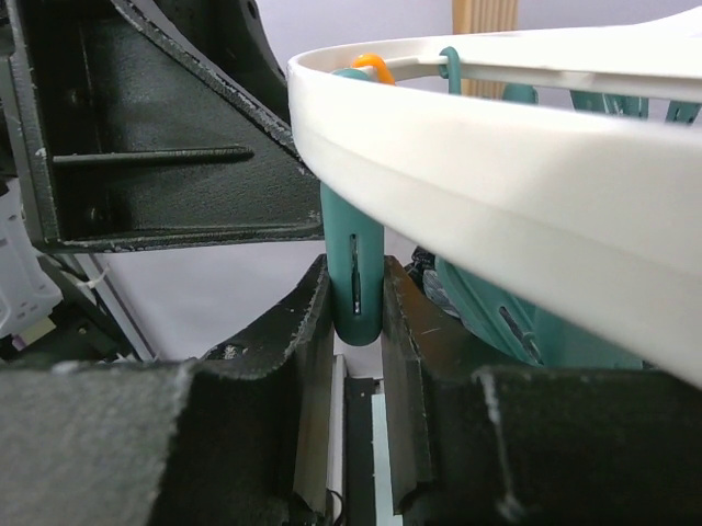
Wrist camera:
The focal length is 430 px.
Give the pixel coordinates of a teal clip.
354,281

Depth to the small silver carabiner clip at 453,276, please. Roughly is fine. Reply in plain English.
The camera can't see the small silver carabiner clip from here.

